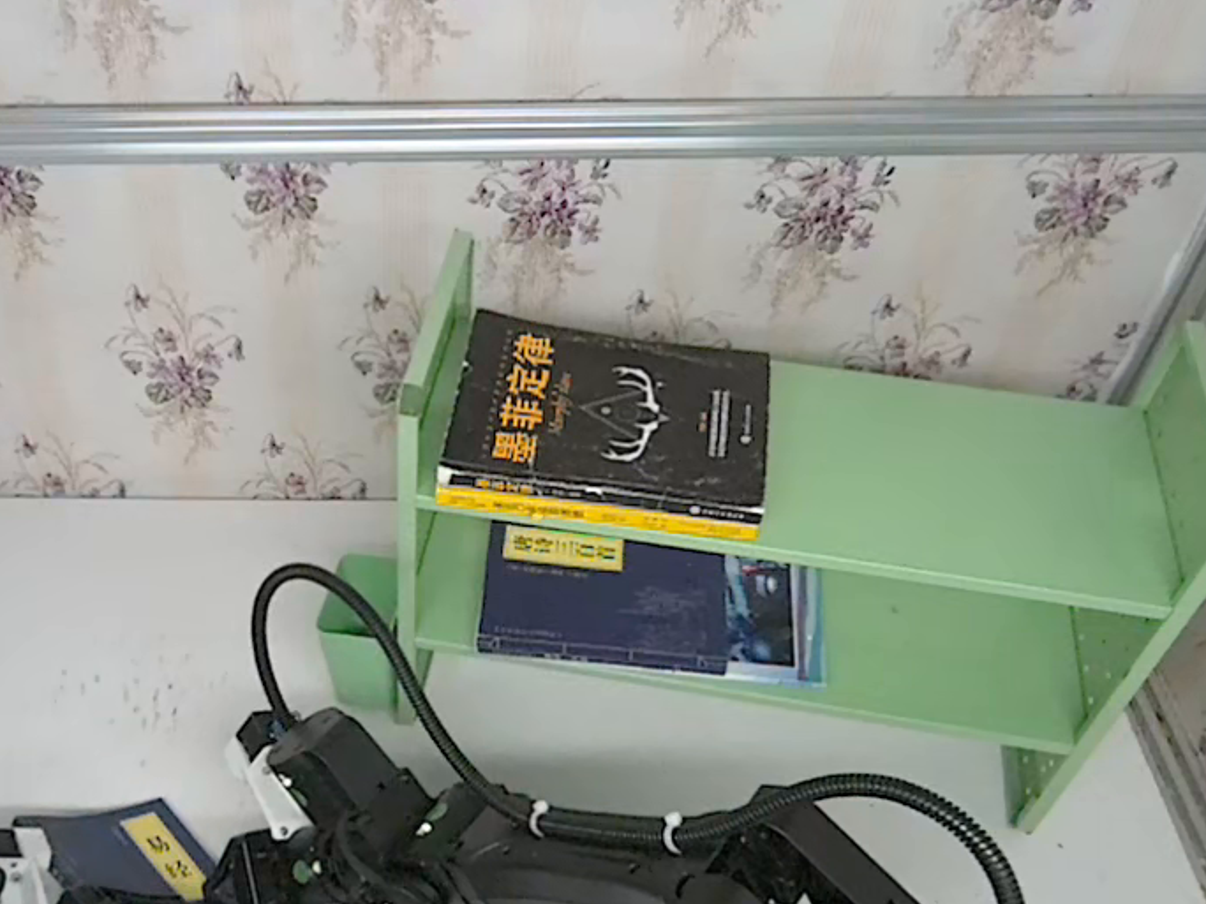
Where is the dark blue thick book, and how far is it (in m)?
(630, 600), 0.977 m
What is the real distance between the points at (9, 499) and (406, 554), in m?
0.54
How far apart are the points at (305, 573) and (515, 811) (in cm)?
20.1
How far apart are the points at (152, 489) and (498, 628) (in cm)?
46.2
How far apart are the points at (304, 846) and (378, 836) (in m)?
0.09
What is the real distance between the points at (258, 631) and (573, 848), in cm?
28.1
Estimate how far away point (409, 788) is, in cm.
80.2
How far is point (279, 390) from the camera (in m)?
1.20
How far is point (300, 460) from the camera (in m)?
1.25
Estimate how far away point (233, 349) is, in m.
1.18
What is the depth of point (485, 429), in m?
0.85
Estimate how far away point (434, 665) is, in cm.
110.9
